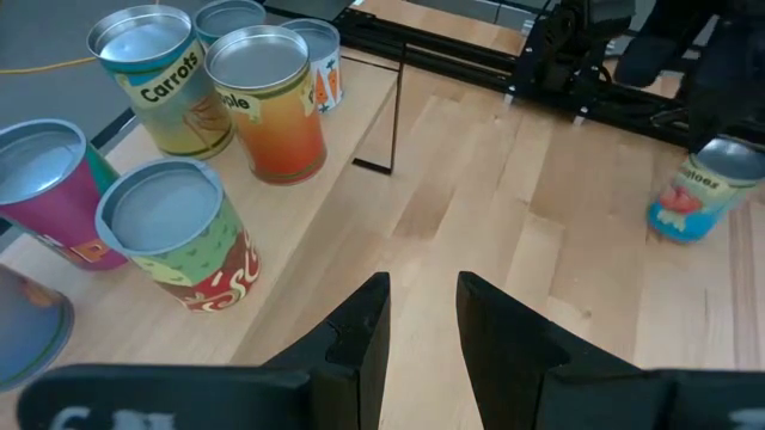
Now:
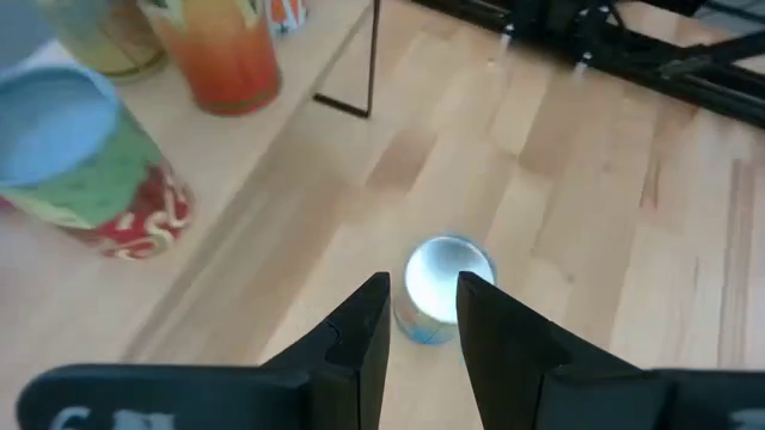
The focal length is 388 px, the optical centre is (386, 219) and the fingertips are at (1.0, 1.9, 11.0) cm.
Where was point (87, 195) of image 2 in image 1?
[197, 259]
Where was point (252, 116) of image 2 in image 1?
[303, 184]
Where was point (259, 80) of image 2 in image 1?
[311, 155]
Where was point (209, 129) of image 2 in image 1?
[268, 196]
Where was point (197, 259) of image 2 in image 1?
[265, 308]
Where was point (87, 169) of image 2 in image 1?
[201, 239]
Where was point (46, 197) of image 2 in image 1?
[168, 262]
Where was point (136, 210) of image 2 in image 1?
[225, 269]
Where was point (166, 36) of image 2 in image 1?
[242, 127]
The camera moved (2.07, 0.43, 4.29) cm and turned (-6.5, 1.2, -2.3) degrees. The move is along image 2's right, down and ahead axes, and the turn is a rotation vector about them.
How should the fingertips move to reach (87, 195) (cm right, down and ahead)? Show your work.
Match in image 1: (197, 259)
Lens distortion: small
Corrected for the turn = (197, 259) rotated by (6.5, -1.2, 2.3) degrees = (187, 207)
Parallax in x = 187 − 87 = 100 px
Pixels from centre = 187 − 386 = -199 px
Depth = (focal length × move right − pixels from centre × move ahead) ÷ parallax = (388 × 2.07 − (-199) × 4.29) ÷ 100 = (803.16 − (-853.71)) ÷ 100 = 1656.87 ÷ 100 = 16.6 cm
Right of the camera = (x − centre x) × depth ÷ focal length = (87 − 386) × 16.6 ÷ 388 = -12.8 cm
Down from the camera = (y − centre y) × depth ÷ focal length = (195 − 219) × 16.6 ÷ 388 = -1.0 cm
Offset = (right, down, depth) − fingertips = (-12.8, -1.0, 16.6) − (1.0, 1.9, 11.0) = (-13.8, -2.9, 5.6) cm
Between the fingers? no
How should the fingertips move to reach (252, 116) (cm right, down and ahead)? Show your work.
Match in image 1: (303, 184)
Lens distortion: small
Corrected for the turn = (303, 184) rotated by (6.5, -1.2, 2.3) degrees = (295, 135)
Parallax in x = 295 − 252 = 43 px
Pixels from centre = 295 − 386 = -91 px
Depth = (focal length × move right − pixels from centre × move ahead) ÷ parallax = (388 × 2.07 − (-91) × 4.29) ÷ 43 = (803.16 − (-390.39)) ÷ 43 = 1193.55 ÷ 43 = 27.8 cm
Right of the camera = (x − centre x) × depth ÷ focal length = (252 − 386) × 27.8 ÷ 388 = -9.6 cm
Down from the camera = (y − centre y) × depth ÷ focal length = (116 − 219) × 27.8 ÷ 388 = -7.4 cm
Offset = (right, down, depth) − fingertips = (-9.6, -7.4, 27.8) − (1.0, 1.9, 11.0) = (-10.6, -9.3, 16.8) cm
Between the fingers? no
